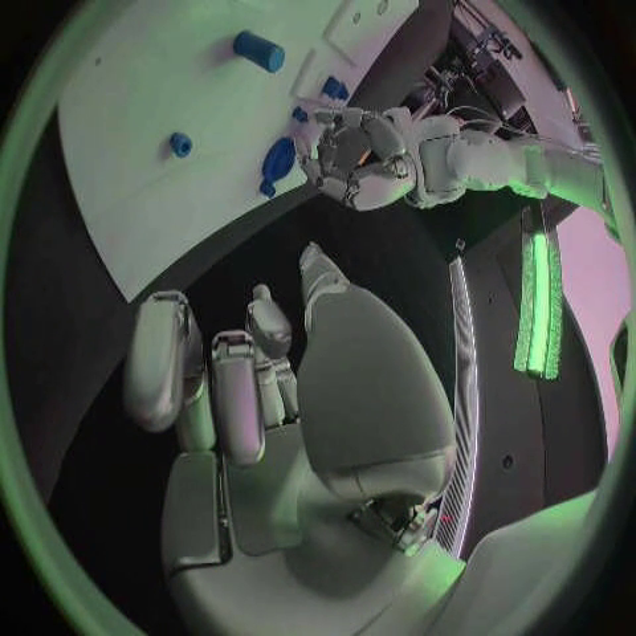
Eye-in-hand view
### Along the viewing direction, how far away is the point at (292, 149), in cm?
~21.6 centimetres

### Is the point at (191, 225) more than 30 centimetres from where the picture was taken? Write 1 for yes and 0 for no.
0

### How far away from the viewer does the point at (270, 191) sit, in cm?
~24.5 centimetres

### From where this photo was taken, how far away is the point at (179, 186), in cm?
~11.9 centimetres

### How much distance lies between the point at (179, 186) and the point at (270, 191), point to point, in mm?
~151 millimetres

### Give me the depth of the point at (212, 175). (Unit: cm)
~14.7 centimetres

